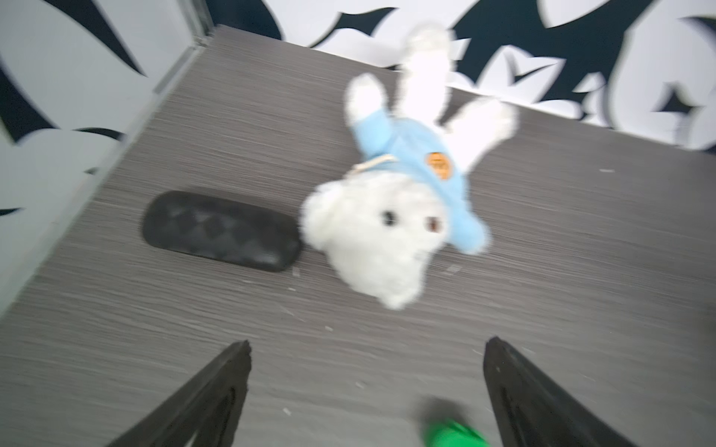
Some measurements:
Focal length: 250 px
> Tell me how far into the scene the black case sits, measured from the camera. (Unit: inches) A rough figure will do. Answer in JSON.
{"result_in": 10}
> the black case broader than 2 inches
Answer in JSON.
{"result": true}
